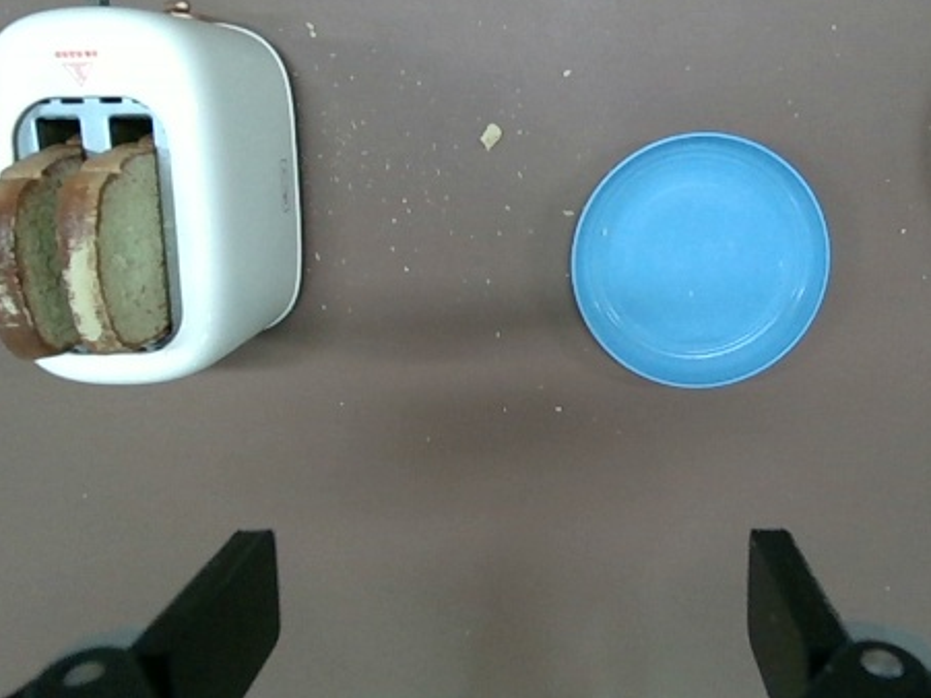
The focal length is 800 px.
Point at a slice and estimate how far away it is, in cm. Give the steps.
Pixel: (19, 267)
Edge pixels: (22, 358), (27, 158)
Span in the image = sqrt((27 - 22)^2 + (358 - 158)^2) = 200 px
Physical span: about 10.5 cm
Depth = focal length * physical span / span in the image = 800 * 10.5 / 200 = 42.0 cm
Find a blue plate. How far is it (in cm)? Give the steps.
Pixel: (698, 240)
Edge pixels: (572, 260), (828, 260)
Span in the image = 828 - 572 = 256 px
Physical span: about 19.7 cm
Depth = focal length * physical span / span in the image = 800 * 19.7 / 256 = 61.6 cm
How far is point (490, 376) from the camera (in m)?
0.647
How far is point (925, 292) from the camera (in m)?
0.643
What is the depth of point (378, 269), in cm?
63.0
